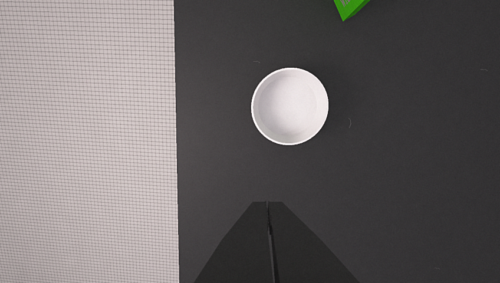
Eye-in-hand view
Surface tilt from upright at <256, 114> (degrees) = 13
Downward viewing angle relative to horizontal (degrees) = 78
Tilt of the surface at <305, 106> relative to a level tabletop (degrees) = 0
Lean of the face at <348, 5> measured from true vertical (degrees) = 0
